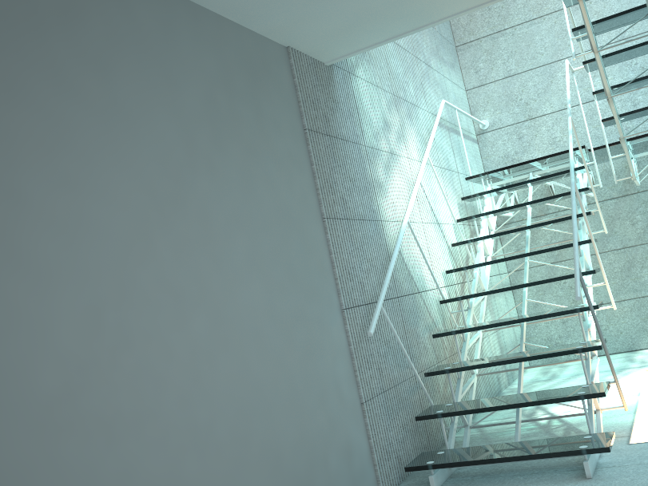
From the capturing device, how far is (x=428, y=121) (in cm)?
486

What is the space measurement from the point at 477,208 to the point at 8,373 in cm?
408

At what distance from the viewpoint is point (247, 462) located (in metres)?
2.23

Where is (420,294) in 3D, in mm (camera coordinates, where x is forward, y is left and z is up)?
(3930, -539, -284)

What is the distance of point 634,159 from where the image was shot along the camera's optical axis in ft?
17.2

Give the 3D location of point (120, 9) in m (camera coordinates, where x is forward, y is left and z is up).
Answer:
(2.18, 0.62, 0.72)

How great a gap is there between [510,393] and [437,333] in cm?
147

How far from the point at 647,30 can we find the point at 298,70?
3587 millimetres

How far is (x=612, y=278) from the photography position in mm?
5581

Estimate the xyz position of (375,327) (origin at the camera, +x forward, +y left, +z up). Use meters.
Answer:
(3.29, -0.24, -0.39)

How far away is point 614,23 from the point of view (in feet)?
13.1

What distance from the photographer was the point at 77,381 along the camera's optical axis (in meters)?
1.72

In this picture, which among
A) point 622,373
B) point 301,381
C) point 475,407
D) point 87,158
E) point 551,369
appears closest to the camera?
point 87,158

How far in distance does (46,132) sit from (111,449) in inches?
31.9

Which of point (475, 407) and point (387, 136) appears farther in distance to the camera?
point (387, 136)

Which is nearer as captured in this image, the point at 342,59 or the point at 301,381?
the point at 301,381

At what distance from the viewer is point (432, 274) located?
12.8ft

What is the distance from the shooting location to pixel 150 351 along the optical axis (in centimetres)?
196

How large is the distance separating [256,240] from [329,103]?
1109mm

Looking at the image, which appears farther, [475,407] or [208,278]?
[475,407]

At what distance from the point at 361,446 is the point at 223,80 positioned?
157 centimetres

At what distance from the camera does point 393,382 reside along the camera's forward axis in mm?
3332

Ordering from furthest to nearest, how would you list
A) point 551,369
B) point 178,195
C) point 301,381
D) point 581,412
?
1. point 551,369
2. point 581,412
3. point 301,381
4. point 178,195
